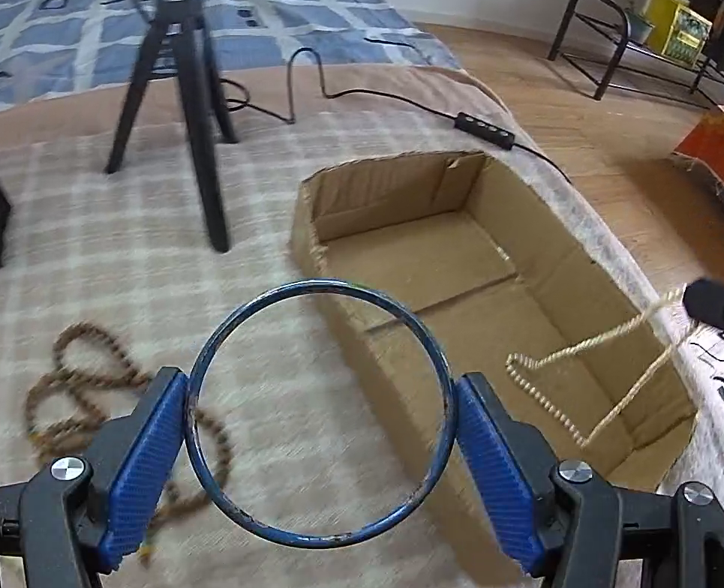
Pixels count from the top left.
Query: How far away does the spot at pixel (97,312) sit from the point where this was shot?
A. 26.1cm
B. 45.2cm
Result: A
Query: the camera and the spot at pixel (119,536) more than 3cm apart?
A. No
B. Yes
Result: B
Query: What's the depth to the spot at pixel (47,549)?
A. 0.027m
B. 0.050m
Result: B
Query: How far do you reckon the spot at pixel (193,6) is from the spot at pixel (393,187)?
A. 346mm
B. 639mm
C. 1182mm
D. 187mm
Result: D
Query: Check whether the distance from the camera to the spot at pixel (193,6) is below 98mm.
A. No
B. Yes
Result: A
